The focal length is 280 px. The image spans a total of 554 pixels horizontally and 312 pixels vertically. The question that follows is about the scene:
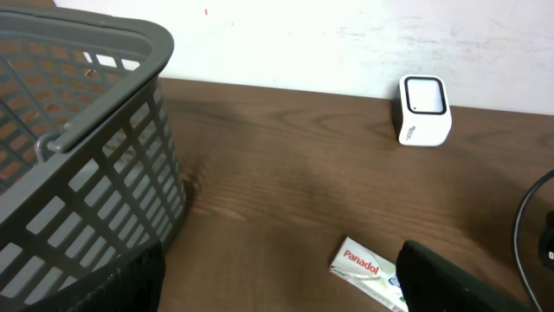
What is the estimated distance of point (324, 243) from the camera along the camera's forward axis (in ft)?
1.362

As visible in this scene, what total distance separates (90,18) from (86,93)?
10.9 centimetres

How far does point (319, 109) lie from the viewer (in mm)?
608

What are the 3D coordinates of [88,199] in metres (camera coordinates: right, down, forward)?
(-0.153, 0.035, 0.224)

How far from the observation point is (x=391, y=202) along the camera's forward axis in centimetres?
46.0

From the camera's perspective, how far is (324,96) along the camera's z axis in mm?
637

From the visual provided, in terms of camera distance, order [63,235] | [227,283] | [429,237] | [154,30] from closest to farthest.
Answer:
1. [63,235]
2. [154,30]
3. [227,283]
4. [429,237]

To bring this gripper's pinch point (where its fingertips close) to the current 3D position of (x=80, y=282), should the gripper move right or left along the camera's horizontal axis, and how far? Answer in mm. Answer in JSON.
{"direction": "left", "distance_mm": 46}

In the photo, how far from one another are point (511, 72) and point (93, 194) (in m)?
0.698

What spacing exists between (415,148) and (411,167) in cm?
5.1

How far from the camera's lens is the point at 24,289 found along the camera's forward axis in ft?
0.630

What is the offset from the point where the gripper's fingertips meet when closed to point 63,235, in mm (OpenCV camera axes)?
(-161, 26, 114)

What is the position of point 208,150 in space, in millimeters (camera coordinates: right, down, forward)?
(-134, -11, 533)

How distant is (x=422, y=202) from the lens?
45.9cm

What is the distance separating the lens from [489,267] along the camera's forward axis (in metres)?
0.392

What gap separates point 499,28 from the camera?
18.95 inches

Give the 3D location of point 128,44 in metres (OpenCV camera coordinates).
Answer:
(-0.149, -0.111, 0.277)

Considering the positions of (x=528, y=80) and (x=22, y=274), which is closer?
(x=22, y=274)

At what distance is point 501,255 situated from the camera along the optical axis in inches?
15.89

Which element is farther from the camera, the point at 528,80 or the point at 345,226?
the point at 528,80

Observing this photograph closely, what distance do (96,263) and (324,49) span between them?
1.690ft

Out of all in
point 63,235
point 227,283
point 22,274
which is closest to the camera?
point 22,274

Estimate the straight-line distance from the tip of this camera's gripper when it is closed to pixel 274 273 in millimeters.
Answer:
319

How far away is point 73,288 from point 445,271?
0.089 metres

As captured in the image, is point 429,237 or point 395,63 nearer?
point 429,237

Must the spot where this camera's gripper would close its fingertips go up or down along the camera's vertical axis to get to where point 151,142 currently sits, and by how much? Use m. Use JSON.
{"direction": "up", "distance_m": 0.047}

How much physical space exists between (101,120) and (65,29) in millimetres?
169
